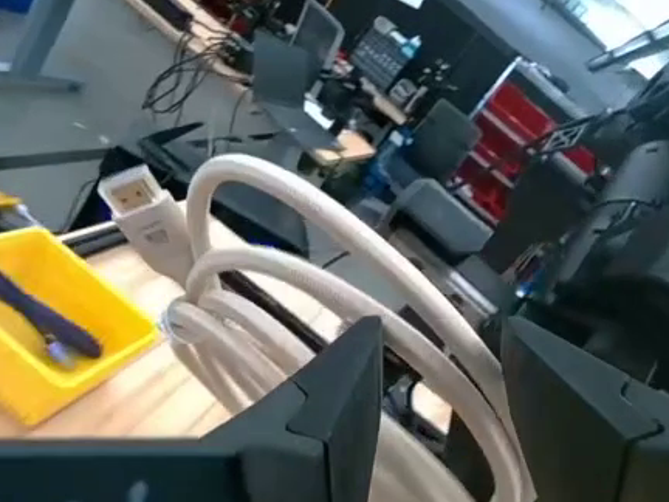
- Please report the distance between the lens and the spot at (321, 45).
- The depth is 281.5 cm.
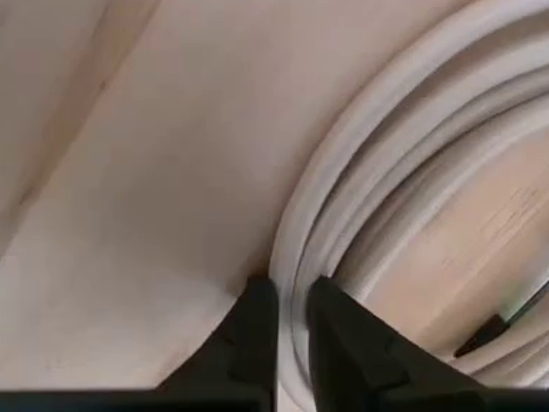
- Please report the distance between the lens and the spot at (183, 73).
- The depth is 7.0 cm.
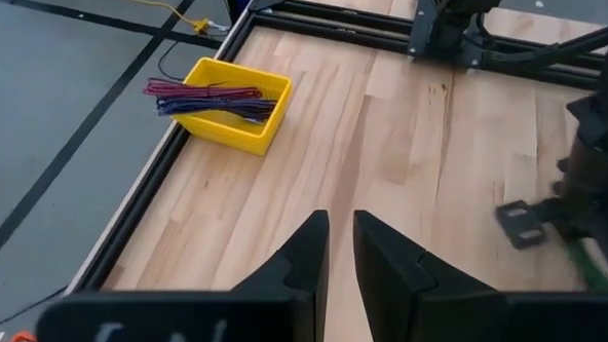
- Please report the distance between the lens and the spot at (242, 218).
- The depth is 46.4 cm.
